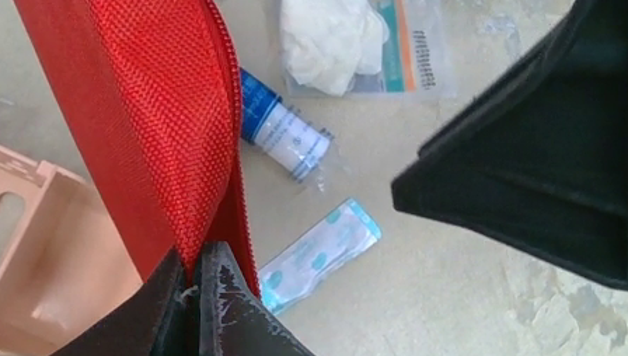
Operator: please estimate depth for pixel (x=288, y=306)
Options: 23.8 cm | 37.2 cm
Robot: 37.2 cm
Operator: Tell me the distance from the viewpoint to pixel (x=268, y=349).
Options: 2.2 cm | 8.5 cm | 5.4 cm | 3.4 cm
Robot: 8.5 cm
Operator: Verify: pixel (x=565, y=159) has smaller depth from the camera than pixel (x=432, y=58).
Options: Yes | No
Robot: Yes
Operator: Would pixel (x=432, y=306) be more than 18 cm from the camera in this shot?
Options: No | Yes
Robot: Yes
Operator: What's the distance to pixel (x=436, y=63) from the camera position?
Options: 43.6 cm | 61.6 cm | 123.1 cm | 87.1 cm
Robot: 43.6 cm
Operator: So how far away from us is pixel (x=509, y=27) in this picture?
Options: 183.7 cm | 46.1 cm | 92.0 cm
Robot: 46.1 cm
